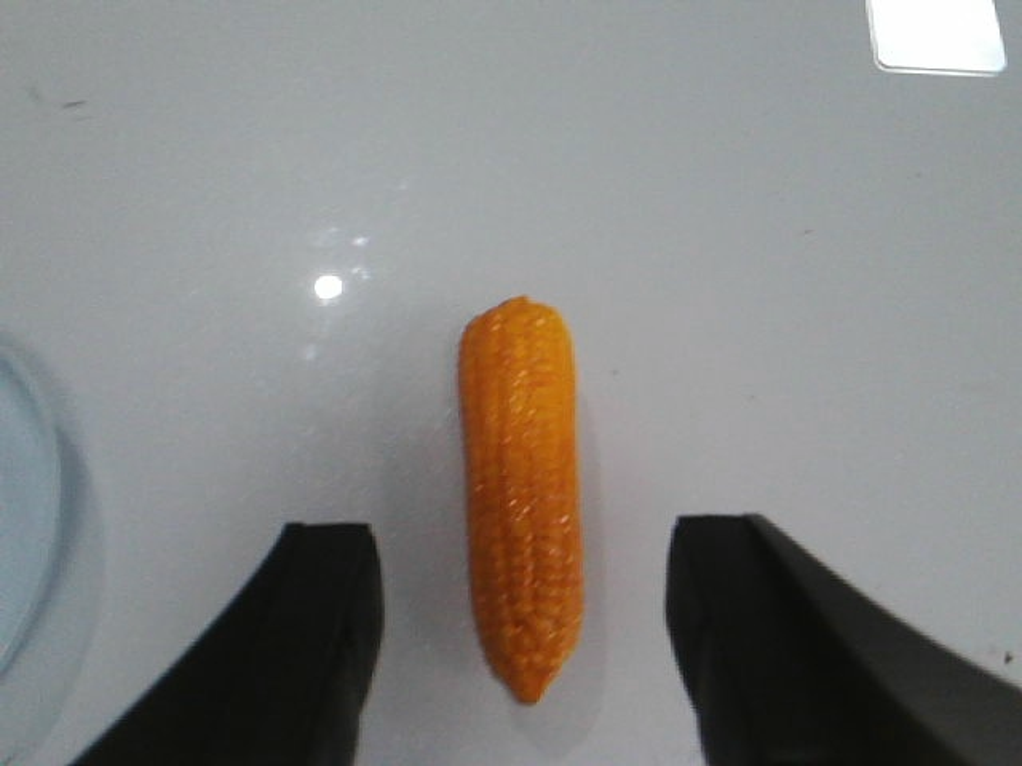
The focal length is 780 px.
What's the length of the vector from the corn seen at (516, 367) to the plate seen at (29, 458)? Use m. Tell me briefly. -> Estimated: 0.194 m.
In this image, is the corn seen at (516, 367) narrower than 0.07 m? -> yes
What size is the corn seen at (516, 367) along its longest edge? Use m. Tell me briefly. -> around 0.138 m
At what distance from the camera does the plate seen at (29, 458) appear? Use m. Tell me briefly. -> About 0.308 m.
